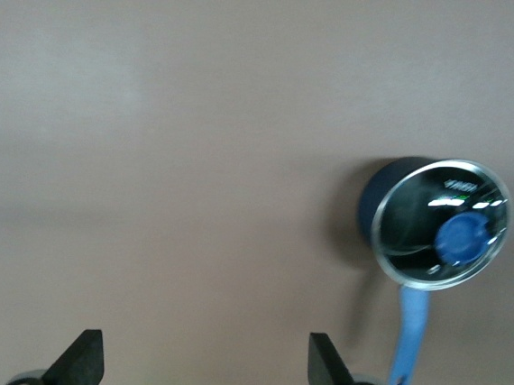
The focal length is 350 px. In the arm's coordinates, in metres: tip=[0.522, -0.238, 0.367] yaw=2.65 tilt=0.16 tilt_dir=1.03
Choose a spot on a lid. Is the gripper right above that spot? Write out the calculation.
Lid: at (454, 223)
Where the gripper would land: (222, 200)
Error right in the picture: about 0.270 m
Error up in the picture: about -0.006 m
Picture right, in the arm's axes = (cos(yaw), sin(yaw)) = (cos(2.65), sin(2.65)) = (-0.882, 0.472)
Picture up, in the arm's axes = (-sin(yaw), cos(yaw)) = (-0.472, -0.882)
Move = error right * picture right + error up * picture up = 0.270 * (-0.882, 0.472) + (-0.006) * (-0.472, -0.882) = (-0.235, 0.133) m
Target = tip + move = (0.522, -0.238) + (-0.235, 0.133) = (0.287, -0.105) m
Distance to move = sqrt((-0.235)^2 + 0.133^2) = 0.270 m
Lined up (within 0.02 m)? 0.270 >= 0.02, so no
